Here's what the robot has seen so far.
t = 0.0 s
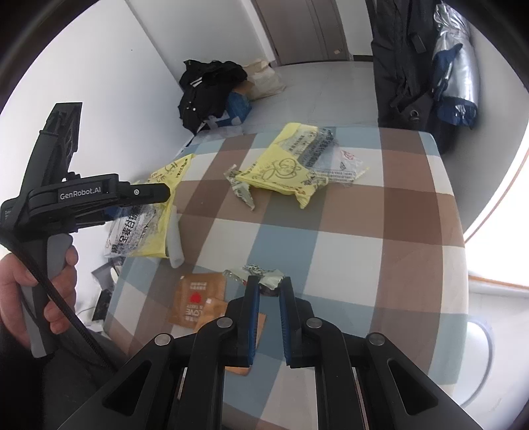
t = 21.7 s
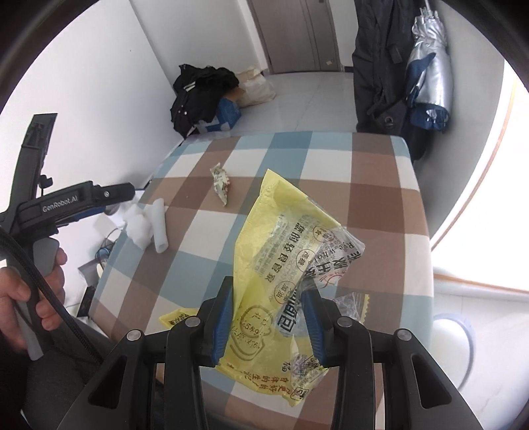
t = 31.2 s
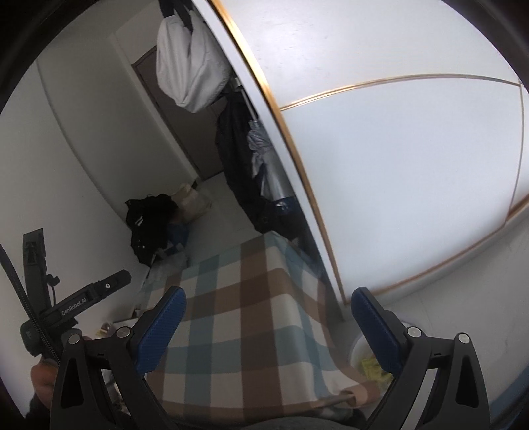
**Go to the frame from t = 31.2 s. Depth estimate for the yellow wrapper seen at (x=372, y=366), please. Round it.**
approximately 18in

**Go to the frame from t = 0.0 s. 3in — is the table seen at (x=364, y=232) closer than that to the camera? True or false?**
false

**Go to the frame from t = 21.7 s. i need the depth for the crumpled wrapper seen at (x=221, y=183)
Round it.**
approximately 10in

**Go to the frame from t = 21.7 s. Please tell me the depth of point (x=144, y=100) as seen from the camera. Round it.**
approximately 33in

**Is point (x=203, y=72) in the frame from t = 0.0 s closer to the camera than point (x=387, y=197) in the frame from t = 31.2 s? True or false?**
false

